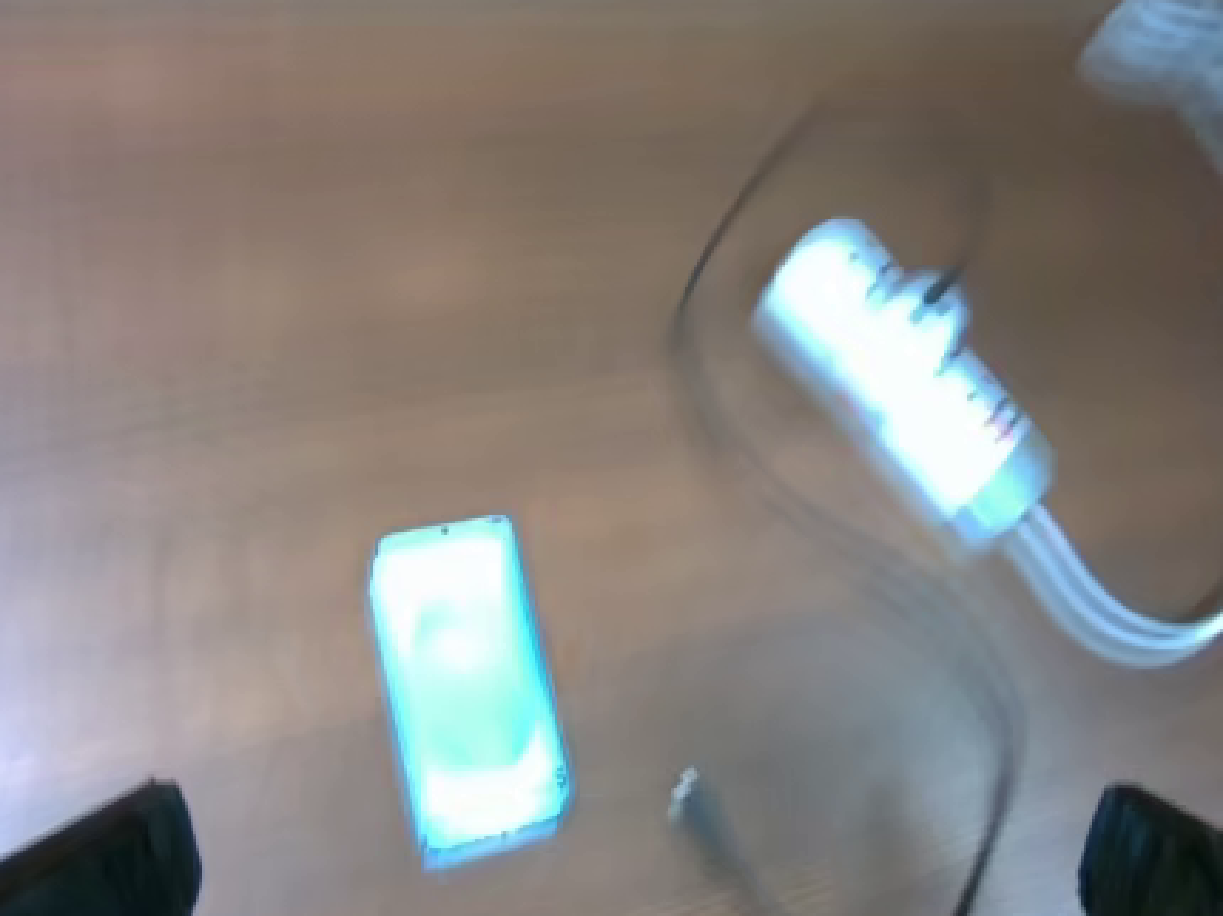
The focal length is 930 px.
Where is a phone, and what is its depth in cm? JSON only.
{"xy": [467, 687], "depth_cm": 44.4}
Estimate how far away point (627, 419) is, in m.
0.511
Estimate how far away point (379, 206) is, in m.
0.506
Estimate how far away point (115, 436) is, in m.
0.437
